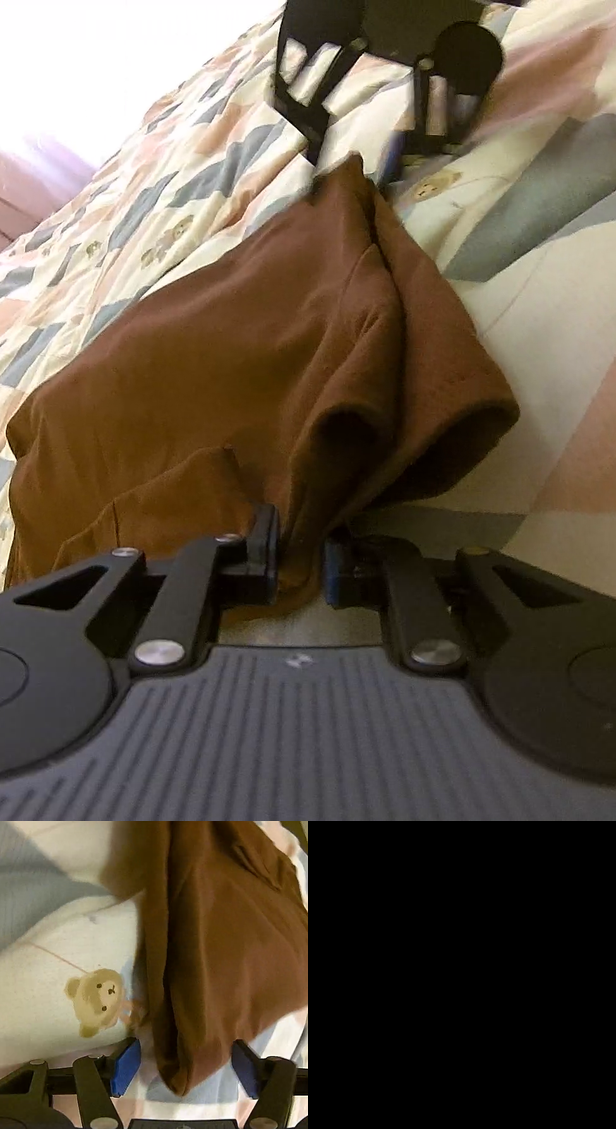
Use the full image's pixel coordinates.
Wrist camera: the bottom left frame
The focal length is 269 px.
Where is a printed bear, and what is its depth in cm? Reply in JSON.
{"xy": [97, 1000], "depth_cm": 12.7}
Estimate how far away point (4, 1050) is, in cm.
9.2
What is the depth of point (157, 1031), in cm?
15.2
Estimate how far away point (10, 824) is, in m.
0.096
